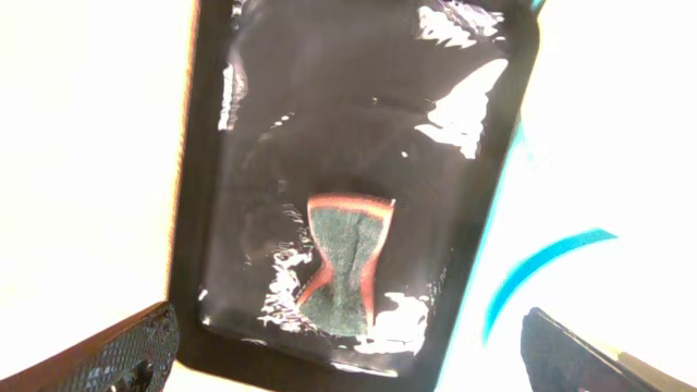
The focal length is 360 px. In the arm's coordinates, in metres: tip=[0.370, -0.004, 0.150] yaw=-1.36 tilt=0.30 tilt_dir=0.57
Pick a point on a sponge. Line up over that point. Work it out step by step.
Sponge: at (350, 217)
Going straight down, the gripper lands at: (371, 215)
Gap right in the picture: about -0.014 m
Gap up in the picture: about -0.002 m
Picture right, in the arm's axes = (cos(yaw), sin(yaw)) = (cos(-1.36), sin(-1.36)) = (0.209, -0.978)
Picture up, in the arm's axes = (-sin(yaw), cos(yaw)) = (0.978, 0.209)
Move = gap right * picture right + gap up * picture up = -0.014 * (0.209, -0.978) + (-0.002) * (0.978, 0.209) = (-0.005, 0.013) m
Target = tip + move = (0.370, -0.004) + (-0.005, 0.013) = (0.365, 0.009) m
Length of the move = sqrt((-0.005)^2 + 0.013^2) = 0.014 m
Lined up already (within 0.02 m)? 0.014 < 0.02, so yes
